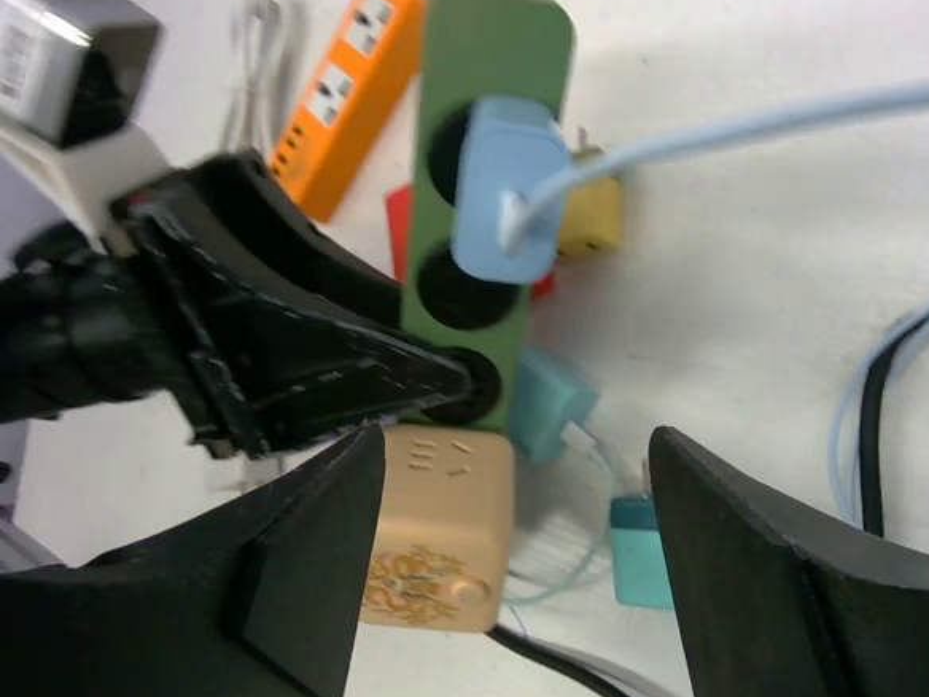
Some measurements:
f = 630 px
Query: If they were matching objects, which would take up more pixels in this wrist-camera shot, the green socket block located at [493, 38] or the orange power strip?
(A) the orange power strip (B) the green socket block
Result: B
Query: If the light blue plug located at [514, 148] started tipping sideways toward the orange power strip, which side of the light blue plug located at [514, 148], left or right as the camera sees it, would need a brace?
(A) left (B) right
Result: A
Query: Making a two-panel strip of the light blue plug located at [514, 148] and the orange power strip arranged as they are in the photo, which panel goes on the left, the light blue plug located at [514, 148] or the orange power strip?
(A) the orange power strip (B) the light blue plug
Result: A
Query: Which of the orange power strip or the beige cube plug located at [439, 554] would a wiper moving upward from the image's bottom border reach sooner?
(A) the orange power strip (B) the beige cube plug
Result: B
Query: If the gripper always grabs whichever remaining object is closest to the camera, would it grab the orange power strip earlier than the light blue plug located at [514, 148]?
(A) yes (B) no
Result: B
